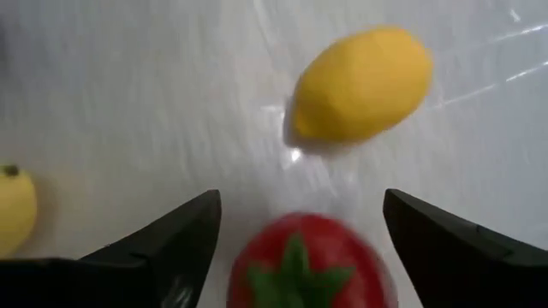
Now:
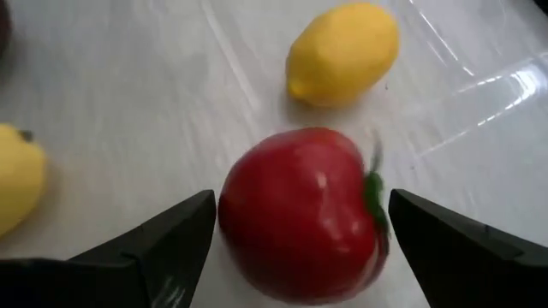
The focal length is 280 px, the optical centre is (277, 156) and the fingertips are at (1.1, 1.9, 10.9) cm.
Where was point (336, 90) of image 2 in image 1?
[347, 134]
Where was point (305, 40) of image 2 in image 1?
[316, 76]
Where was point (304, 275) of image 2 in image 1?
out of view
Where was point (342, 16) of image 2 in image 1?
[363, 53]
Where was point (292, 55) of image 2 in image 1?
[301, 86]
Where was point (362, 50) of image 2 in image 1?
[381, 103]
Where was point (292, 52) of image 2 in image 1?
[301, 83]
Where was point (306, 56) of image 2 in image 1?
[314, 97]
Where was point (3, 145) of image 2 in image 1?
out of view
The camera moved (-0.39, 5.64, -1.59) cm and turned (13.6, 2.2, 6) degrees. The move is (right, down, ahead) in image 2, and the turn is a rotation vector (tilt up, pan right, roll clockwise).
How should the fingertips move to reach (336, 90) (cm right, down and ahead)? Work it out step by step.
Match in image 1: (347, 134)
Lens distortion: small
Corrected for the turn = (347, 134) rotated by (-13.6, -2.2, -6) degrees = (337, 194)
Shift in y = 194 - 90 = 104 px
Pixels from centre = 194 - 156 = 38 px
Depth = (focal length * move down - pixels from centre * move ahead) / shift = (280 * 5.64 - 38 * (-1.59)) / 104 = (1579.2 - (-60.42)) / 104 = 1639.62 / 104 = 15.8 cm
Right of the camera = (x - centre x) * depth / focal length = (336 - 277) * 15.8 / 280 = 3.3 cm
Down from the camera = (y - centre y) * depth / focal length = (90 - 156) * 15.8 / 280 = -3.7 cm
Offset = (right, down, depth) - fingertips = (3.3, -3.7, 15.8) - (1.1, 1.9, 10.9) = (2.2, -5.6, 4.9) cm
Would closing now pinch that exact spot? no
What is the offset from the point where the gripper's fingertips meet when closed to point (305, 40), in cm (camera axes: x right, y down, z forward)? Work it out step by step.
Match in image 1: (316, 76)
Lens distortion: small
Corrected for the turn = (316, 76) rotated by (-13.6, -2.2, -6) degrees = (299, 142)
Shift in y = 142 - 40 = 102 px
Pixels from centre = 142 - 156 = -14 px
Depth = (focal length * move down - pixels from centre * move ahead) / shift = (280 * 5.64 - (-14) * (-1.59)) / 102 = (1579.2 - 22.26) / 102 = 1556.94 / 102 = 15.3 cm
Right of the camera = (x - centre x) * depth / focal length = (305 - 277) * 15.3 / 280 = 1.5 cm
Down from the camera = (y - centre y) * depth / focal length = (40 - 156) * 15.3 / 280 = -6.3 cm
Offset = (right, down, depth) - fingertips = (1.5, -6.3, 15.3) - (1.1, 1.9, 10.9) = (0.4, -8.2, 4.4) cm
Would closing now pinch that exact spot? no
